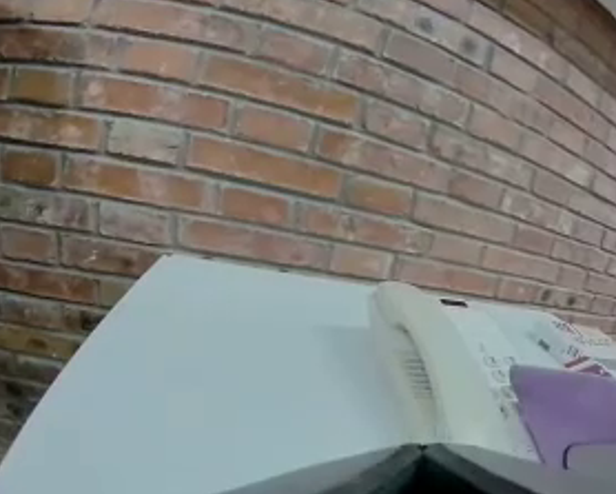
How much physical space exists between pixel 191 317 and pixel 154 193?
0.24 m

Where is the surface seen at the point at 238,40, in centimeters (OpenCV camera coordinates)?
(-11.3, -29.5, 47.0)

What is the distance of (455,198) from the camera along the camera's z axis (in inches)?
22.08

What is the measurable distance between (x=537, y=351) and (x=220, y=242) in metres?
0.54

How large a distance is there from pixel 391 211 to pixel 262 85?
282 mm

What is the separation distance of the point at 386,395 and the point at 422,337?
0.08 m

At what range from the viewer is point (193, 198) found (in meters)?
0.52

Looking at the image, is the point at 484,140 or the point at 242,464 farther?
the point at 484,140

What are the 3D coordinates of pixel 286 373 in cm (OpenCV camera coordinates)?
(-2.3, 11.5, 30.3)

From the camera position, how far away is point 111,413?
21.9cm

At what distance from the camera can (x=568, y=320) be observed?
0.68m

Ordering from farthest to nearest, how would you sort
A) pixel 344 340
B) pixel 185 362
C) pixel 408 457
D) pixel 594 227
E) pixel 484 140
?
pixel 594 227, pixel 484 140, pixel 344 340, pixel 185 362, pixel 408 457

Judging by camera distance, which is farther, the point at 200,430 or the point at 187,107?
the point at 187,107

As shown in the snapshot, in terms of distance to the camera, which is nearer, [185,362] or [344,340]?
[185,362]

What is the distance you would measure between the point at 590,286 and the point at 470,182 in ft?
1.63

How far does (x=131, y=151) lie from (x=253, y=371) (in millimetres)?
383

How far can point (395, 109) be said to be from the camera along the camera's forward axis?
51.3 centimetres

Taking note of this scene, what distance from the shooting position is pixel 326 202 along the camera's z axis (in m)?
0.54

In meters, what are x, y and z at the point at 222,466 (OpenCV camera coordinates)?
(-0.061, 0.135, 0.193)

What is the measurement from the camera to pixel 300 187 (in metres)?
0.53

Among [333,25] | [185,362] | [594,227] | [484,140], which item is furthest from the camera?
[594,227]

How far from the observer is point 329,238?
1.836 ft

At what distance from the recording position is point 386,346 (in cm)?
29.0
